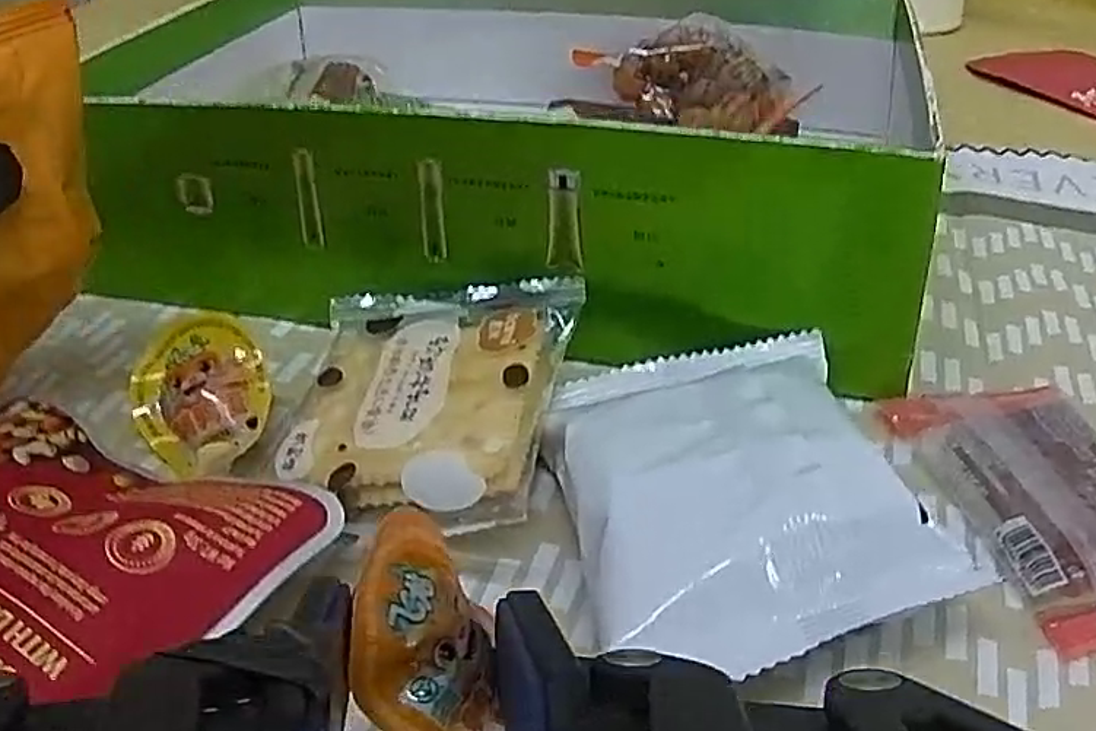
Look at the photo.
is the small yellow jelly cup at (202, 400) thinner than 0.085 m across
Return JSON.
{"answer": true}
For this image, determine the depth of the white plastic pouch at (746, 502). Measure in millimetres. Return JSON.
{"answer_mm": 200}
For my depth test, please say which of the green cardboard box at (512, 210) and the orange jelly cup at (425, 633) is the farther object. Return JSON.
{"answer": "green cardboard box"}
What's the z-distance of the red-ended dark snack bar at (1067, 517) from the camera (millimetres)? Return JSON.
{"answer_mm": 212}
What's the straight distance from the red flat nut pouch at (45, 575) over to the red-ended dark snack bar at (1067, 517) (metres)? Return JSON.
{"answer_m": 0.220}
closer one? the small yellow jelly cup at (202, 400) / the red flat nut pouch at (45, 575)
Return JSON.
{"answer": "red flat nut pouch"}
